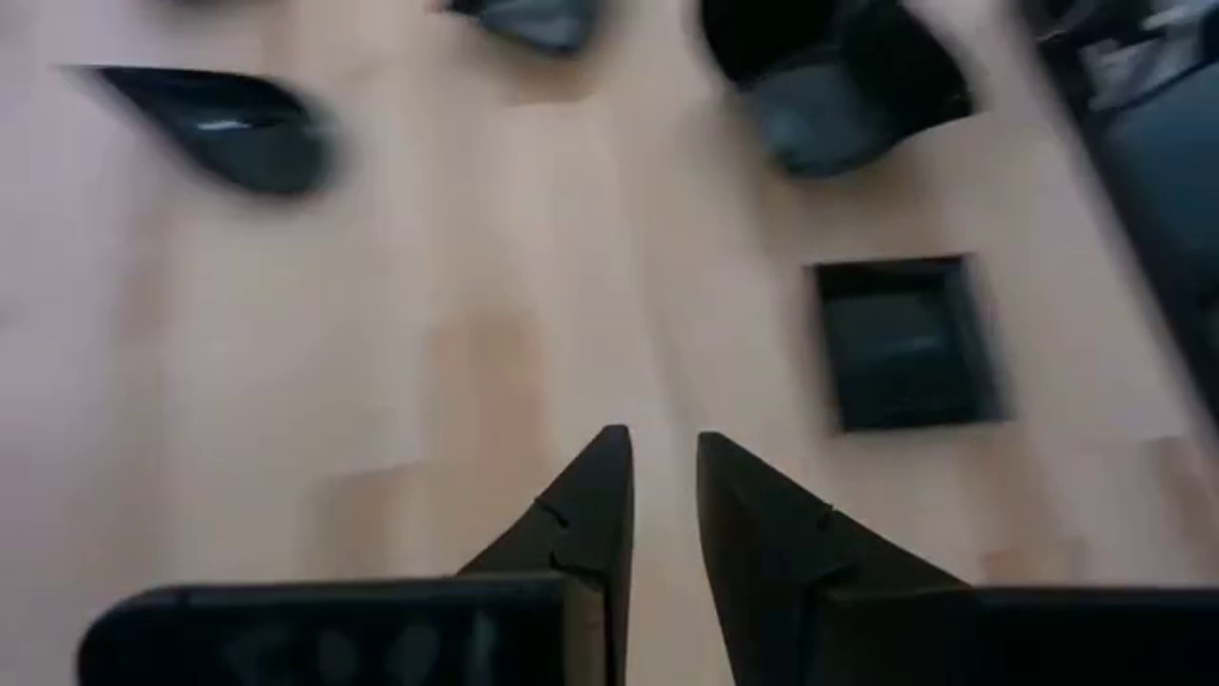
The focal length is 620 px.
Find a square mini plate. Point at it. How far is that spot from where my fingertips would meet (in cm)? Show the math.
Where the fingertips would meet: pixel (671, 457), depth ≈ 11.0 cm
Square mini plate: pixel (911, 374), depth ≈ 21.6 cm
Forward = object depth - fingertip depth = 21.6 - 11.0 = 10.6 cm
Right of the fingertips ≈ 9.4 cm
Down from the fingertips ≈ -1.0 cm
Distance = √(forward² + right² + down²) = √(10.6² + 9.4² + (-1.0)²) = 14.2 cm
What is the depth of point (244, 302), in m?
0.23
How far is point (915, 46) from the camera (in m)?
0.23
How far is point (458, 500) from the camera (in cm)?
21.1
